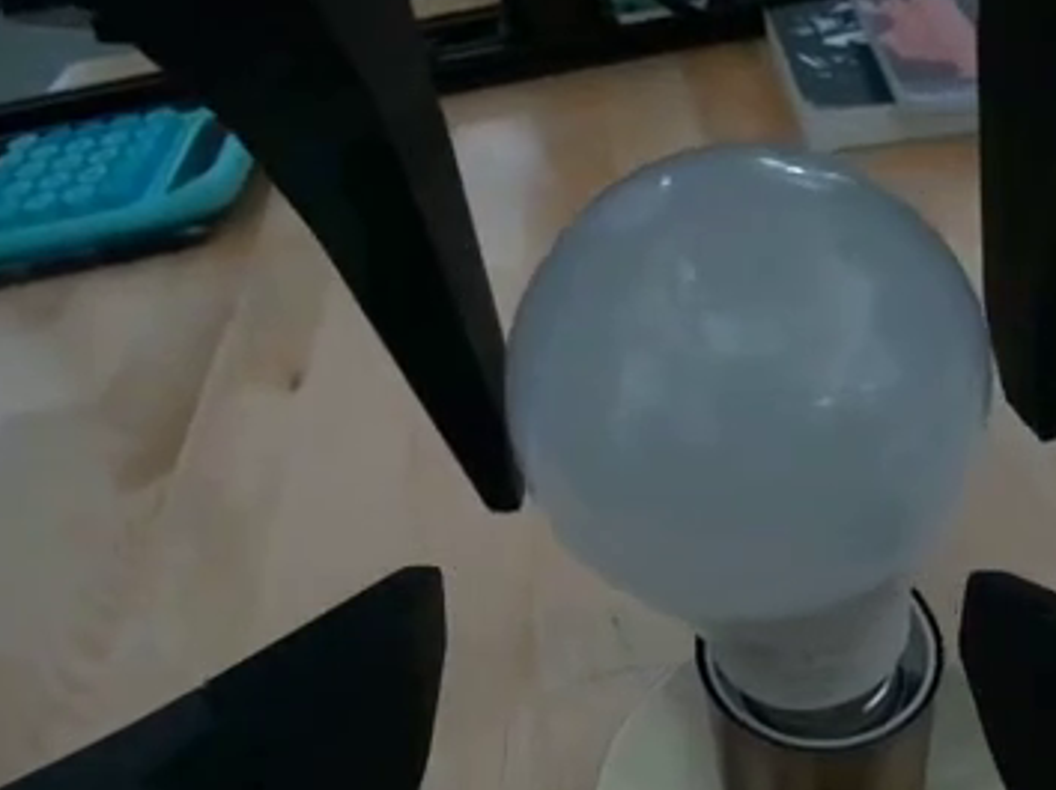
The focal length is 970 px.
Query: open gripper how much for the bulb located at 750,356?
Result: 2.3 inches.
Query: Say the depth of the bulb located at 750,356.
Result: 4.2 inches.
